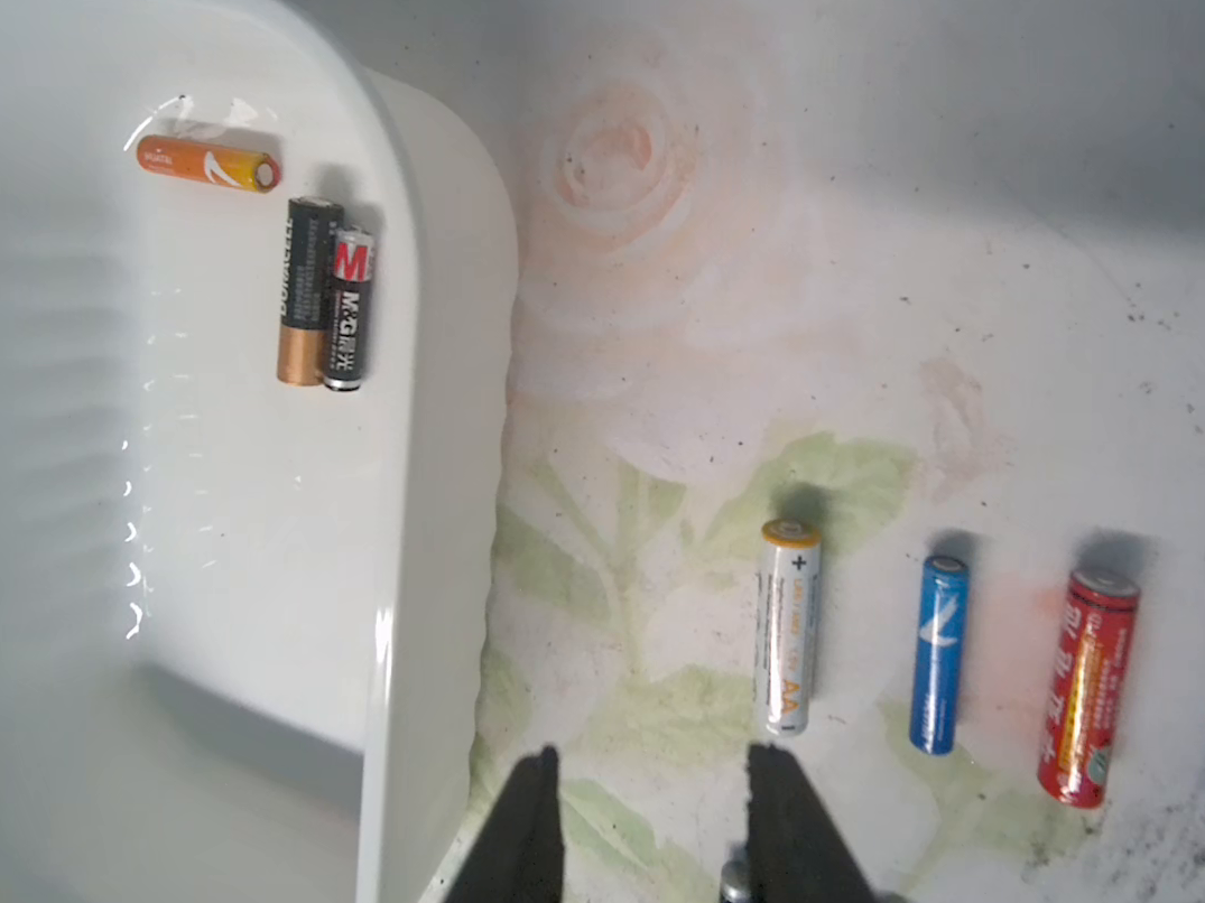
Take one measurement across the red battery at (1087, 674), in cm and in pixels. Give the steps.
Real size ≈ 5.0 cm
Edge pixels: (1065, 804), (1106, 572)
Apparent size = sqrt((1106 - 1065)^2 + (804 - 572)^2) = 236 px
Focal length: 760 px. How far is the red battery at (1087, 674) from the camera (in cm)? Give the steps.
Depth = focal length * real size / apparent size = 760 * 5.0 / 236 = 16.1 cm
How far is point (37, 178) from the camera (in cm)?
21.4
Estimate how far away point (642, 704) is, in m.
0.211
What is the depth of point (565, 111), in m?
0.192
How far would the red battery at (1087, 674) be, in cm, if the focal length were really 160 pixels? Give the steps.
Depth = focal length * real size / apparent size = 160 * 5.0 / 236 = 3.4 cm
